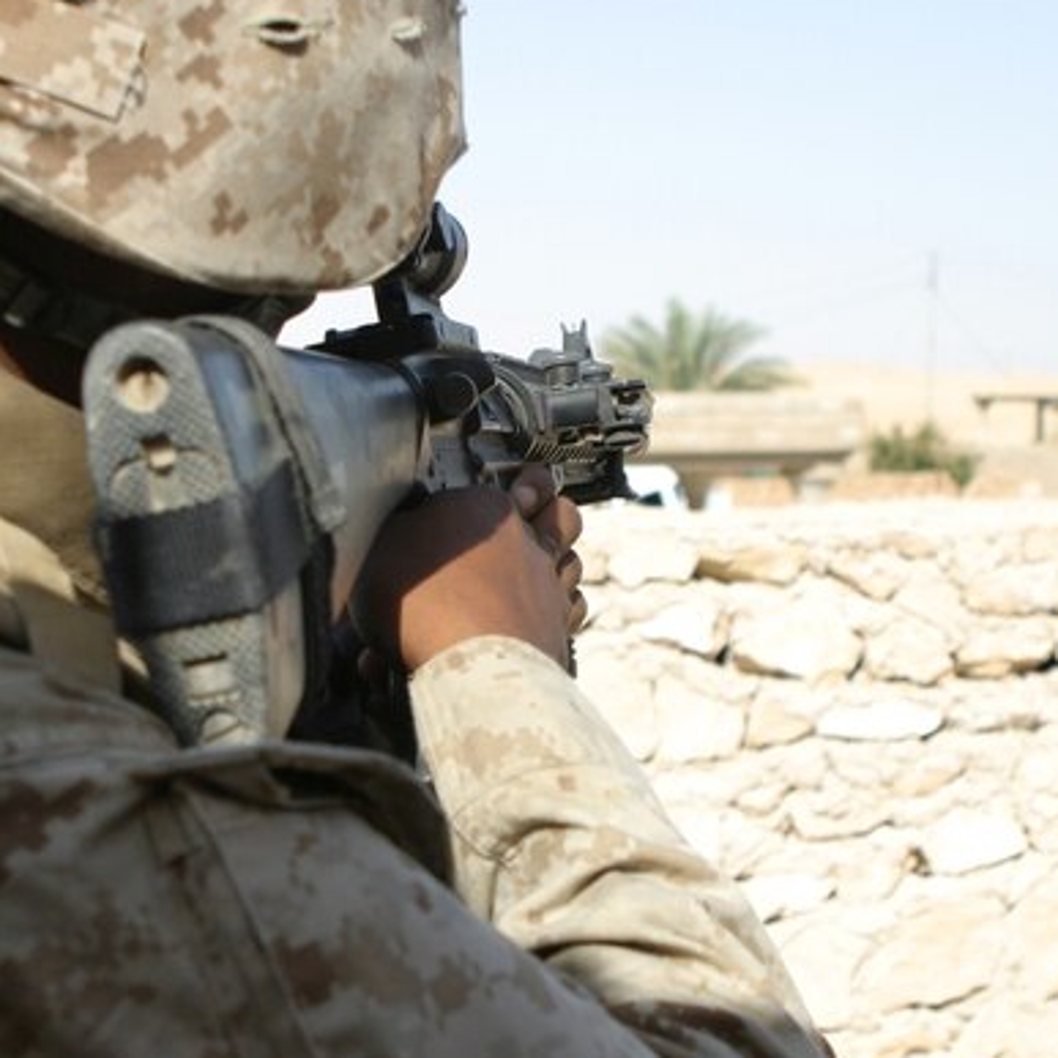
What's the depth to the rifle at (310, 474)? 1.22 meters.
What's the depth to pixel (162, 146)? 1.36 meters.
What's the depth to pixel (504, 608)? 1.48 meters.
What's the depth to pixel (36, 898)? 1.09 meters.
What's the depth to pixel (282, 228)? 1.42 meters.
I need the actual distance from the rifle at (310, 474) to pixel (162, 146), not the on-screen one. 0.20 meters.
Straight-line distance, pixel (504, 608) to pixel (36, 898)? 0.42 meters.
